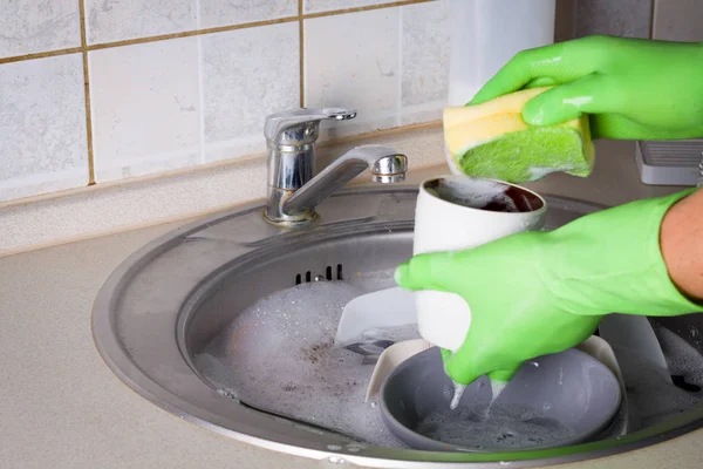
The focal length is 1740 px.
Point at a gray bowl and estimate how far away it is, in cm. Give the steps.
Position in the image: (516, 410)
Edges: (382, 410), (619, 399)
Span in pixels = √((619 - 382)² + (410 - 399)²) = 237 px
Real span ≈ 16.6 cm
Depth = focal length · real span / span in pixels = 1740 · 16.6 / 237 = 121.9 cm
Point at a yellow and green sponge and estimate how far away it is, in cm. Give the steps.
Position in the image: (514, 141)
Edges: (444, 131), (593, 151)
Span in pixels = √((593 - 444)² + (151 - 131)²) = 150 px
Real span ≈ 9.8 cm
Depth = focal length · real span / span in pixels = 1740 · 9.8 / 150 = 113.7 cm
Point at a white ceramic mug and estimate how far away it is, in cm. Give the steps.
Position in the image: (462, 231)
Edges: (424, 338), (490, 179)
Span in pixels = √((490 - 424)² + (338 - 179)²) = 172 px
Real span ≈ 11.2 cm
Depth = focal length · real span / span in pixels = 1740 · 11.2 / 172 = 113.3 cm
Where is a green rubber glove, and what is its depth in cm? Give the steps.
Position in the image: (551, 286)
Edges: (448, 326), (659, 253)
Span in pixels = √((659 - 448)² + (326 - 253)²) = 223 px
Real span ≈ 13.8 cm
Depth = focal length · real span / span in pixels = 1740 · 13.8 / 223 = 107.7 cm
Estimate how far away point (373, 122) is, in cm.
149.1
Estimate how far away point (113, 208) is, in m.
1.357
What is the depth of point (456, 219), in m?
1.111
